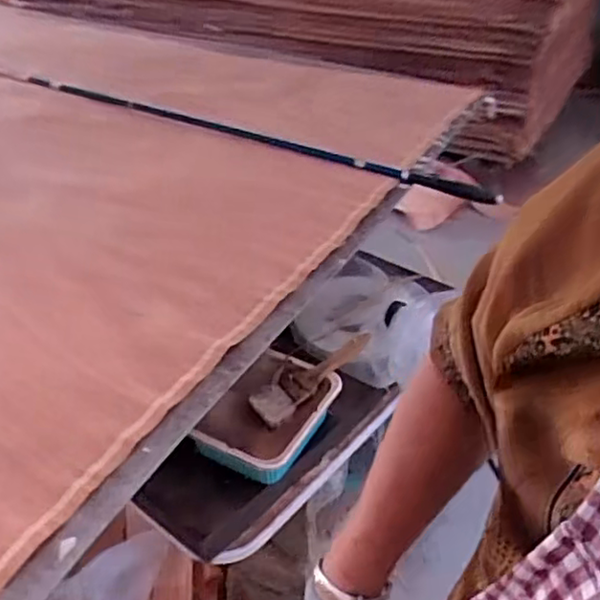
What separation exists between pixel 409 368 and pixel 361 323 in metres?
0.11

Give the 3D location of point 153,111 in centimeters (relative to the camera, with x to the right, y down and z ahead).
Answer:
(-29.6, -38.1, 132.1)

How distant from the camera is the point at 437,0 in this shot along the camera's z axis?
7.359 feet

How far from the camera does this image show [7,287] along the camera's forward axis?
2.873 feet

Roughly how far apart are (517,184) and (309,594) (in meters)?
2.49

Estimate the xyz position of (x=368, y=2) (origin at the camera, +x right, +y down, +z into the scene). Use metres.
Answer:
(0.254, -1.098, 2.407)

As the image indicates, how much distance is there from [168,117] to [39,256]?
0.50m

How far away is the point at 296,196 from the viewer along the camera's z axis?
3.458 ft

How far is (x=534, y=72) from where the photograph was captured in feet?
7.71

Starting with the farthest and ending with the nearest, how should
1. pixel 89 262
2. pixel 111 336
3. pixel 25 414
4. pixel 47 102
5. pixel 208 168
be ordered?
pixel 47 102 → pixel 208 168 → pixel 89 262 → pixel 111 336 → pixel 25 414

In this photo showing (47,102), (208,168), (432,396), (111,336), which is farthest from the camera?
(47,102)

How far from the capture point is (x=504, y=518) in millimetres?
276

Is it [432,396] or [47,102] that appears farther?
[47,102]

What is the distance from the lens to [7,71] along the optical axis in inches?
59.83

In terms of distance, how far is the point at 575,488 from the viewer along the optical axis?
9.44 inches

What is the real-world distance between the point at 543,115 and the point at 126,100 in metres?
1.96

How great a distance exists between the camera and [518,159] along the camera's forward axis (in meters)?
2.63

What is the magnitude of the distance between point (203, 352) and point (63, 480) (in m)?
0.20

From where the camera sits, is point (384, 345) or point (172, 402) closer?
point (172, 402)

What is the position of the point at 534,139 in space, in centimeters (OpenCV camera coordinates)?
(97.6, -66.9, 271.9)

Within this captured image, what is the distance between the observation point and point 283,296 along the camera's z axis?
840mm

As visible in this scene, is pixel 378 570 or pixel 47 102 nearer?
pixel 378 570

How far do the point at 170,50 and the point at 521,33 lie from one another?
1278 millimetres
